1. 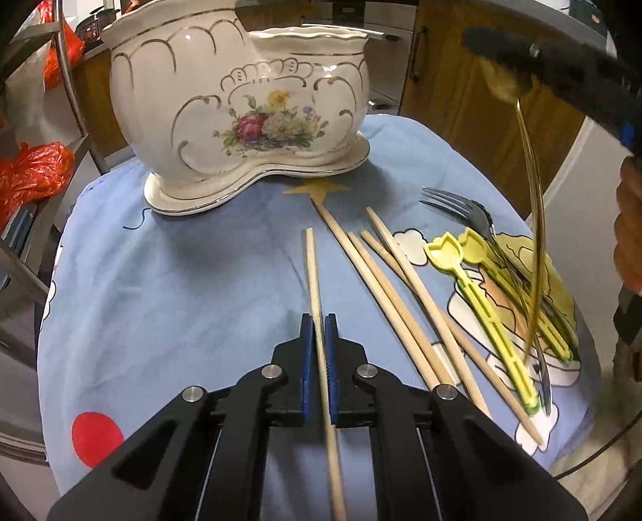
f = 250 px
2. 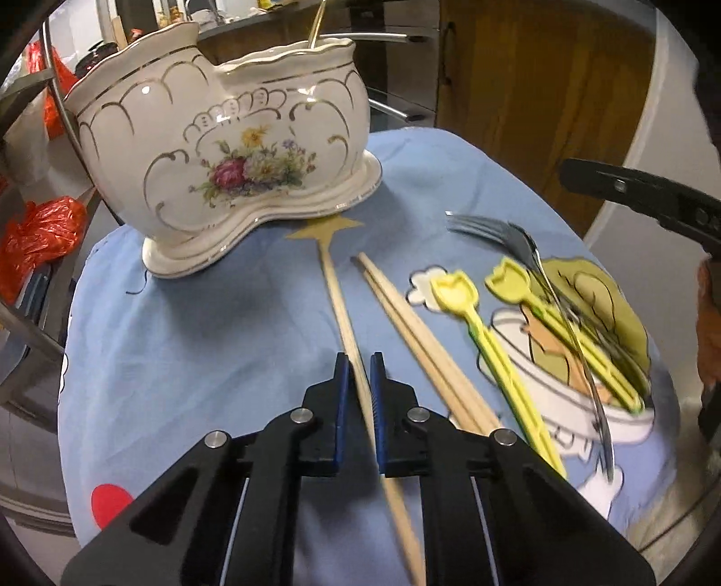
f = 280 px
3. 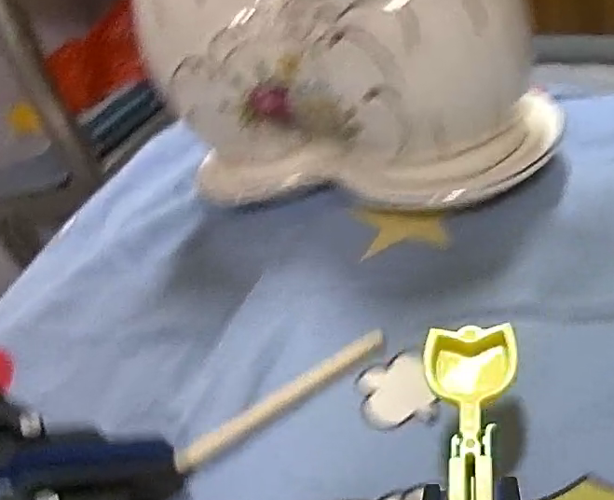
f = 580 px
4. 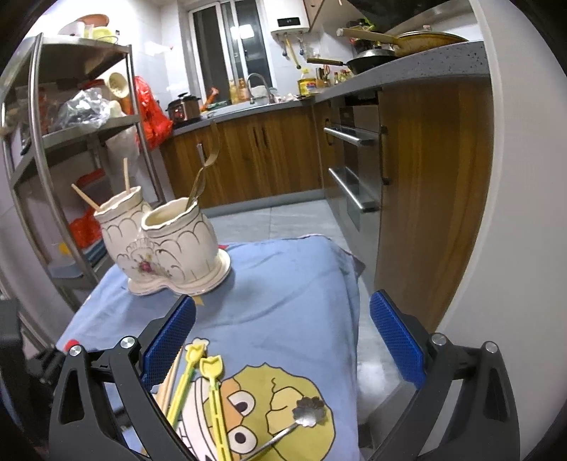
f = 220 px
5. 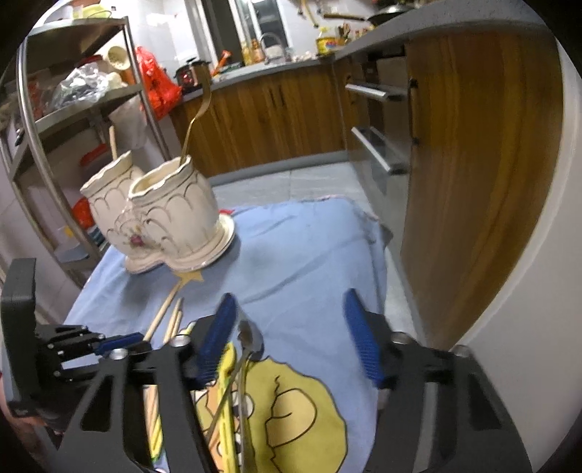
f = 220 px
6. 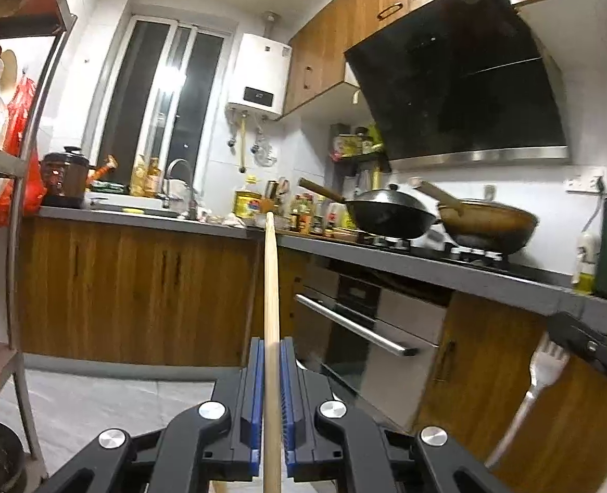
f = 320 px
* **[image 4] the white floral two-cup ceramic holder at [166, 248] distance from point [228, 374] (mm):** 150
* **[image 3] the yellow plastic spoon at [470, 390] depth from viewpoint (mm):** 136
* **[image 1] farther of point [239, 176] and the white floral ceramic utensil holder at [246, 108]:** point [239, 176]
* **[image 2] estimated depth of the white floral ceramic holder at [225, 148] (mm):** 112
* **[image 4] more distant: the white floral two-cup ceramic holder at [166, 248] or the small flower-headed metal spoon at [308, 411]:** white floral two-cup ceramic holder
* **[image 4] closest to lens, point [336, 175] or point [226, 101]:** point [336, 175]
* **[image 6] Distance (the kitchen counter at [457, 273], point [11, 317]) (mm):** 937
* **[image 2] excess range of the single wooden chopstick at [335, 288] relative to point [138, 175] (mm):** 63
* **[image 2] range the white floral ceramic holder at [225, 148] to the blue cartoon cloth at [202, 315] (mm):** 95
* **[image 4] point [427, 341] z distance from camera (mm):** 61
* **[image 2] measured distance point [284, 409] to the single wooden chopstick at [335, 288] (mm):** 70
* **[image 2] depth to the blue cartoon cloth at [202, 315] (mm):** 145
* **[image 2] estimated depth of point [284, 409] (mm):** 116
